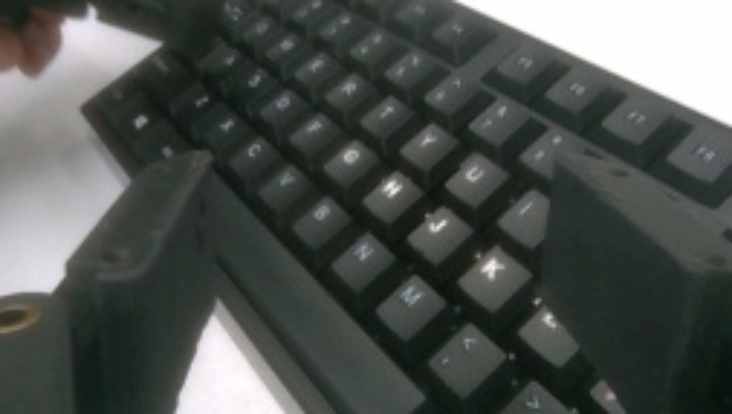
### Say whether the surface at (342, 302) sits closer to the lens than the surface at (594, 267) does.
Nope.

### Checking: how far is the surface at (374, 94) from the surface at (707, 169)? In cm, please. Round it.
9

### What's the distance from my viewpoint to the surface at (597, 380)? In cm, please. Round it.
14

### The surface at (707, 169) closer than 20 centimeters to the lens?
Yep.

